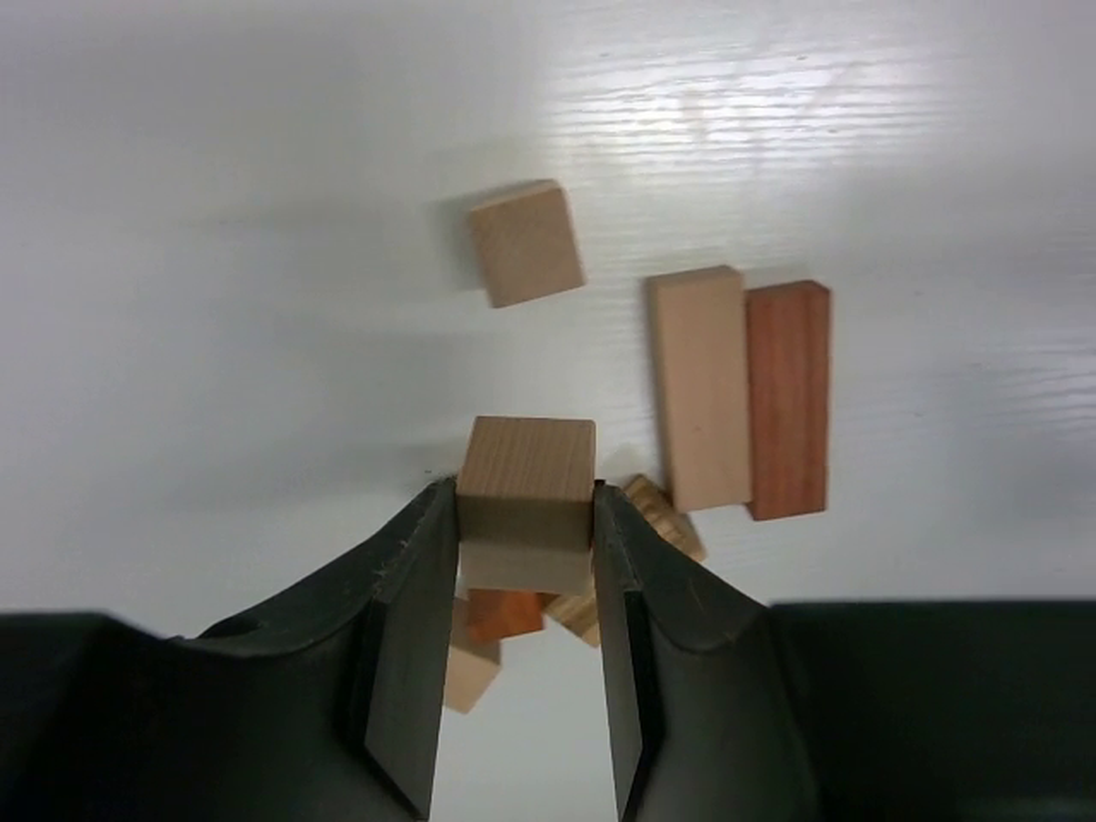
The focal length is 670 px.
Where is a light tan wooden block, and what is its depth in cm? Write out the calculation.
Position in the image: (523, 235)
Edge pixels: (512, 192), (539, 296)
Size in pixels = √((539 - 512)² + (296 - 192)²) = 107 px
Real size ≈ 3.1 cm
Depth = focal length × real size / size in pixels = 670 × 3.1 / 107 = 19.4 cm
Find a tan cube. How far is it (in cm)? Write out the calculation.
Position in the image: (526, 475)
Edge pixels: (521, 590), (528, 418)
Size in pixels = √((528 - 521)² + (590 - 418)²) = 172 px
Real size ≈ 3.9 cm
Depth = focal length × real size / size in pixels = 670 × 3.9 / 172 = 15.2 cm
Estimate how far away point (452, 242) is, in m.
0.225
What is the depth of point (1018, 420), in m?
0.265
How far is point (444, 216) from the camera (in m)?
0.221
